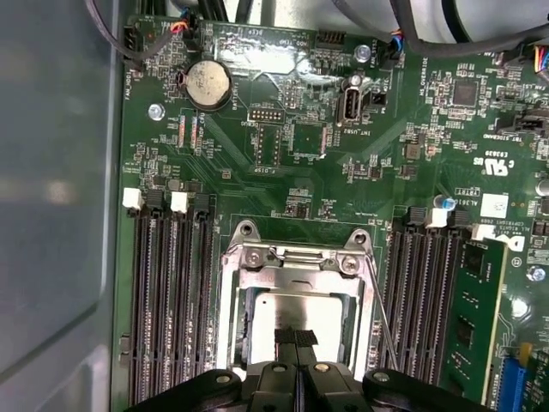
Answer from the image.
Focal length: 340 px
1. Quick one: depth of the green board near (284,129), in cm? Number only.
16.2
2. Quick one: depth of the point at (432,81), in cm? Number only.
16.2
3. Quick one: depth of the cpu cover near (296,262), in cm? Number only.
16.2
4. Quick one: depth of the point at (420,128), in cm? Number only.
16.4
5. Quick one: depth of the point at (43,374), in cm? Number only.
11.9
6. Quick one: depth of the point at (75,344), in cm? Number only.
13.9
